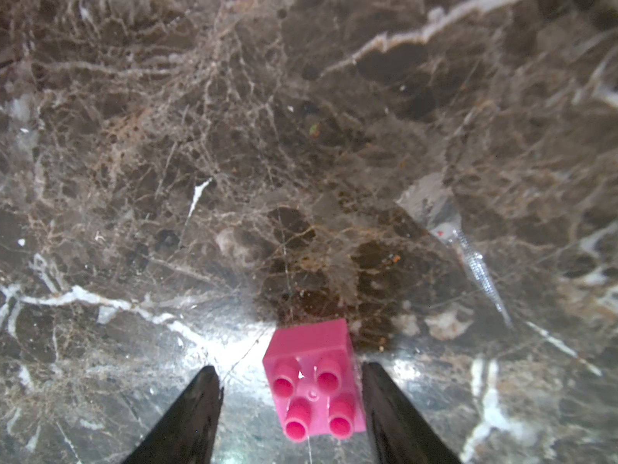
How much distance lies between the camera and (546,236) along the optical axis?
3.74 inches

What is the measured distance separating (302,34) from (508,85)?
0.227ft

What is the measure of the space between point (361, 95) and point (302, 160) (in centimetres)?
2.9

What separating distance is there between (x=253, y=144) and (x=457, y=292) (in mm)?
93

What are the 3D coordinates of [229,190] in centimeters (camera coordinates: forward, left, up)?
(10.5, 3.3, 1.6)

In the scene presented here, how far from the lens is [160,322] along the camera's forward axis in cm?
12.0

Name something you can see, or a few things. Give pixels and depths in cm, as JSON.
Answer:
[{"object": "small pink brick", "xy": [315, 379], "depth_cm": 9.4}]

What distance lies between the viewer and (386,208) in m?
0.099

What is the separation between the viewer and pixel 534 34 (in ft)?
0.278

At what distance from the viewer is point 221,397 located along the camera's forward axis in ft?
0.407

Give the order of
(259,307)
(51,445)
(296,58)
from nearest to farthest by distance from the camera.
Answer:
(296,58), (259,307), (51,445)

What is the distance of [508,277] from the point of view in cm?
9.9

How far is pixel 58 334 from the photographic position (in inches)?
5.10

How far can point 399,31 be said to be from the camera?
0.088 meters

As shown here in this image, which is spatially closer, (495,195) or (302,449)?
(495,195)

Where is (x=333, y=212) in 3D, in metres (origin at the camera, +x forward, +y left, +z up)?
(0.101, -0.009, 0.007)

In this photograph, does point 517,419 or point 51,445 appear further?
point 51,445

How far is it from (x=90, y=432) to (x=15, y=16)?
0.643 feet
